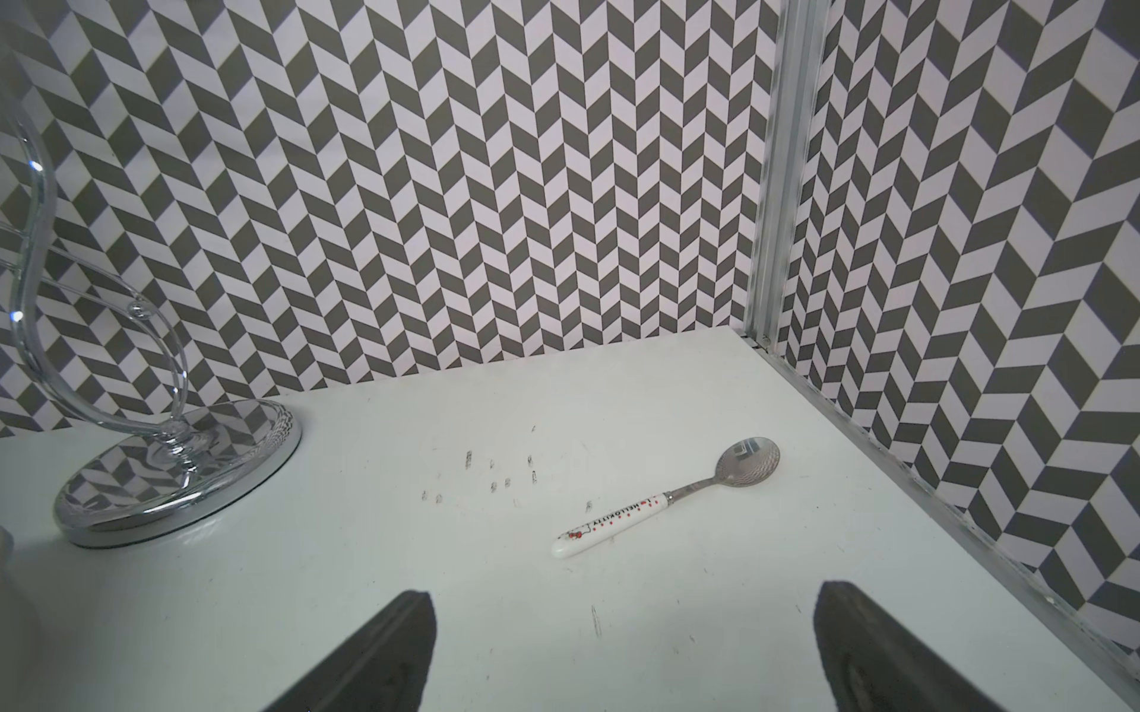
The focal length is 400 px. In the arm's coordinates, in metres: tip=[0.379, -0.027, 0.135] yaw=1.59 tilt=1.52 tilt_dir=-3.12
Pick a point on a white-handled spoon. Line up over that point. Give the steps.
White-handled spoon: at (655, 506)
Where the gripper would land: below the picture
Gap right in the picture ≈ 0.036 m
Gap up in the picture ≈ 0.141 m
Picture right, in the arm's axes = (cos(yaw), sin(yaw)) = (cos(1.59), sin(1.59)) = (-0.019, 1.000)
Picture up, in the arm's axes = (-sin(yaw), cos(yaw)) = (-1.000, -0.019)
Move = gap right × picture right + gap up × picture up = 0.036 × (-0.019, 1.000) + 0.141 × (-1.000, -0.019) = (-0.142, 0.033) m
New position = tip + move = (0.379, -0.027) + (-0.142, 0.033) = (0.237, 0.006) m
Length of the move = √((-0.142)² + 0.033²) = 0.146 m
Lined up before the move (within 0.02 m)? 0.146 ≥ 0.02, so no
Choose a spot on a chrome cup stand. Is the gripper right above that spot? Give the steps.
Chrome cup stand: at (179, 481)
Where the gripper would land: below the picture
Gap right in the picture ≈ -0.324 m
Gap up in the picture ≈ 0.166 m
Picture right, in the arm's axes = (cos(yaw), sin(yaw)) = (cos(1.59), sin(1.59)) = (-0.019, 1.000)
Picture up, in the arm's axes = (-sin(yaw), cos(yaw)) = (-1.000, -0.019)
Move = gap right × picture right + gap up × picture up = -0.324 × (-0.019, 1.000) + 0.166 × (-1.000, -0.019) = (-0.160, -0.327) m
New position = tip + move = (0.379, -0.027) + (-0.160, -0.327) = (0.219, -0.354) m
Length of the move = √((-0.160)² + (-0.327)²) = 0.364 m
Lined up (within 0.02 m)? 0.364 ≥ 0.02, so no
